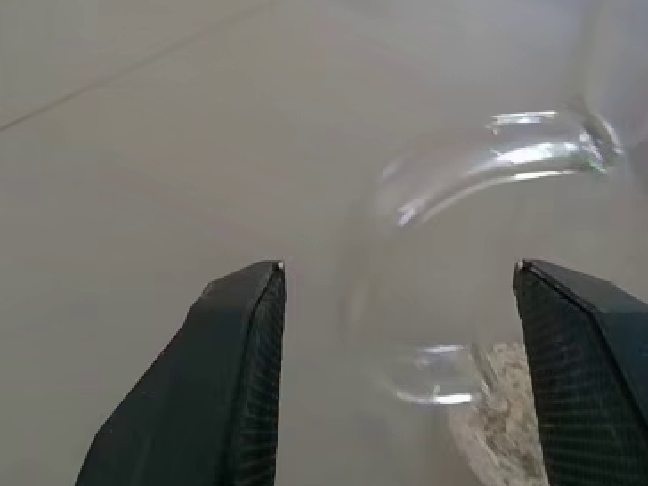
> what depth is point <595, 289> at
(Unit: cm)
About 8.5 cm.
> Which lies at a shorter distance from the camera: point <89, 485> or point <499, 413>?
Point <89, 485>.
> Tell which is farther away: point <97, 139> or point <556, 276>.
Point <97, 139>.
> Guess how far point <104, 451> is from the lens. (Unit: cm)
About 6.5 cm.
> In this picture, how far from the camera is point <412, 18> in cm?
About 32.6 cm.
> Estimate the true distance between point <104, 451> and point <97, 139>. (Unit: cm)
About 18.6 cm.
